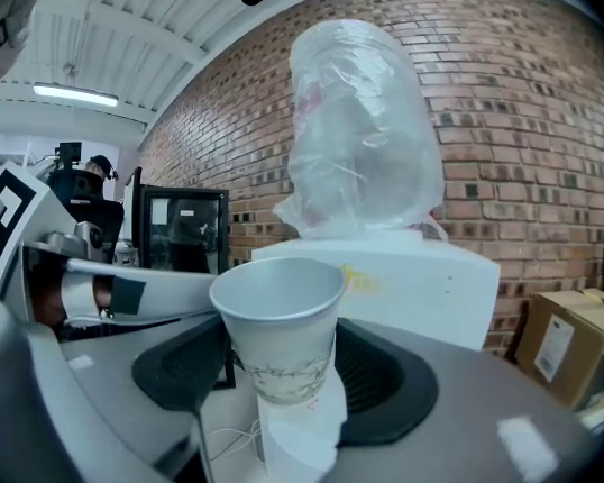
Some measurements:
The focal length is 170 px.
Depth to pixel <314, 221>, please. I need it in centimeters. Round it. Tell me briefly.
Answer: Approximately 25 centimetres.
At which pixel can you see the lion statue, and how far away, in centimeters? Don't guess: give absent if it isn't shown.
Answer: absent
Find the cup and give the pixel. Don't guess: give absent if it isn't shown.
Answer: <281, 330>
